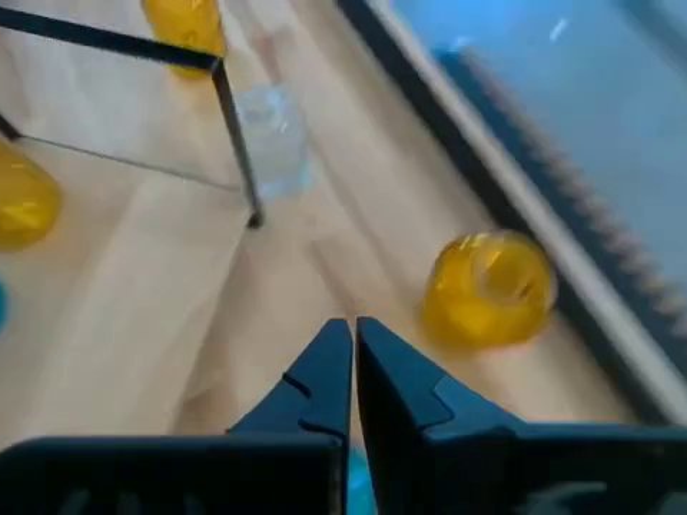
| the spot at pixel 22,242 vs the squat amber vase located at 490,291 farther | the spot at pixel 22,242 |
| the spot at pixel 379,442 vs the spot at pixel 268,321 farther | the spot at pixel 268,321 |
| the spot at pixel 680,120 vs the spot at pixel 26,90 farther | the spot at pixel 680,120 |
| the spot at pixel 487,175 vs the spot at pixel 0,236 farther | the spot at pixel 487,175 |
